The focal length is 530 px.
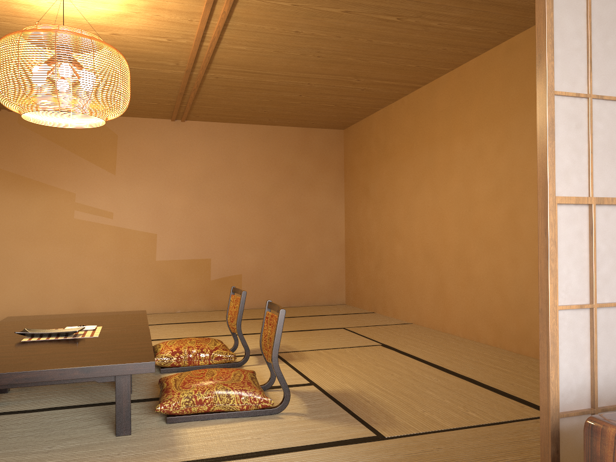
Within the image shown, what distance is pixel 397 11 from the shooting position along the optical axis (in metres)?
3.72

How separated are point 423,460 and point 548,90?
149cm

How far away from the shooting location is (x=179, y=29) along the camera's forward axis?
4002mm

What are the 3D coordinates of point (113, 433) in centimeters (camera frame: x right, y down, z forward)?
(-92, 90, 251)

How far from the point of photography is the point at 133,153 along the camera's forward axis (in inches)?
266

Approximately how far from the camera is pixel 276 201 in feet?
24.0

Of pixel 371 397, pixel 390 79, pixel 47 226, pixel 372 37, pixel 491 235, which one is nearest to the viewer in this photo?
pixel 371 397

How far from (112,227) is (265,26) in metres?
3.73

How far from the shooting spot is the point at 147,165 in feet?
22.3

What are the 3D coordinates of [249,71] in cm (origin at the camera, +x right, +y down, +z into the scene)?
(-55, -160, 501)

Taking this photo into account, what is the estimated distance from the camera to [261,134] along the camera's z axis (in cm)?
727

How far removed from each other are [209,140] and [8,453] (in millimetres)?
5270

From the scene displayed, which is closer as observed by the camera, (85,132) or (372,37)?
(372,37)

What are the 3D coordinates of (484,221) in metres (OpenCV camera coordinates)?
(1.52, -0.17, 4.59)

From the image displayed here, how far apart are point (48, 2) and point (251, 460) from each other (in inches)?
126

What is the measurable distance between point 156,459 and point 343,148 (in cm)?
598

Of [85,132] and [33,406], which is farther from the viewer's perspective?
[85,132]

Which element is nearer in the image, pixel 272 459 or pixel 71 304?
pixel 272 459

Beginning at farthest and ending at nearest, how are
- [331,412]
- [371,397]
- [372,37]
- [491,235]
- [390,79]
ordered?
[390,79], [491,235], [372,37], [371,397], [331,412]

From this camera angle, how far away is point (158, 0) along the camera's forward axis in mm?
3532

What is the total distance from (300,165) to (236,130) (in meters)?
0.99

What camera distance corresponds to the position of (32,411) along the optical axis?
113 inches

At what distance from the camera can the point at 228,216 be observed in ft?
23.4
